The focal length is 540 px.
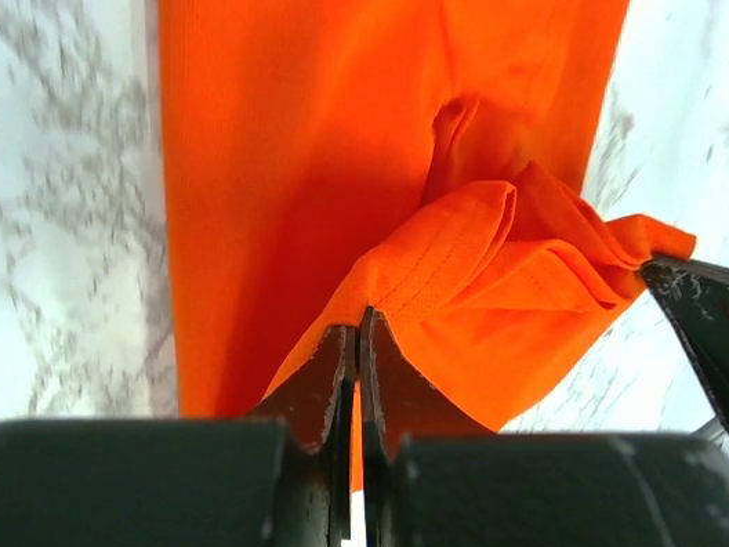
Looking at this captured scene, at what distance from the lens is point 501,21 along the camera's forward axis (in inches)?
8.64

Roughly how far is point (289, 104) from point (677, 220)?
1.121ft

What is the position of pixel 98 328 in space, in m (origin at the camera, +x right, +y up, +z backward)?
(-0.086, -0.018, -0.175)

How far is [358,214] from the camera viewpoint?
20.5 cm

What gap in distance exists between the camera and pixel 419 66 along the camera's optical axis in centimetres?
20.2

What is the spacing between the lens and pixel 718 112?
372 millimetres

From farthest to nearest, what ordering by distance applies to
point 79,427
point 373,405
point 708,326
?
1. point 708,326
2. point 373,405
3. point 79,427

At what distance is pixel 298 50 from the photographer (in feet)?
0.56

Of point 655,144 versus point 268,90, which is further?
point 655,144

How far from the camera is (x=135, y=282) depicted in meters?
0.18

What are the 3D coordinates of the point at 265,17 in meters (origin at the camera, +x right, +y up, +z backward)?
(-0.030, 0.078, -0.161)

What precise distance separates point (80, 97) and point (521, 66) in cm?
17.5

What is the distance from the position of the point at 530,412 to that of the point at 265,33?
310mm

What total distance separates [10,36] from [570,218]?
7.93 inches

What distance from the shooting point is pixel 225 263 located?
0.602ft

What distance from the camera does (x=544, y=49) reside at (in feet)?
0.78

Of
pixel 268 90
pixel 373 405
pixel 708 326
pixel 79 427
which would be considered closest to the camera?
pixel 79 427

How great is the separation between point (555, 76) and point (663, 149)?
0.482ft

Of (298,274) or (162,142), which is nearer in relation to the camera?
(162,142)

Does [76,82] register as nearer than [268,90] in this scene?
Yes

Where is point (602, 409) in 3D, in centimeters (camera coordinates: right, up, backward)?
(19.9, -11.3, -45.3)

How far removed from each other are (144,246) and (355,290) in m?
0.07

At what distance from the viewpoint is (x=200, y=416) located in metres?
0.20
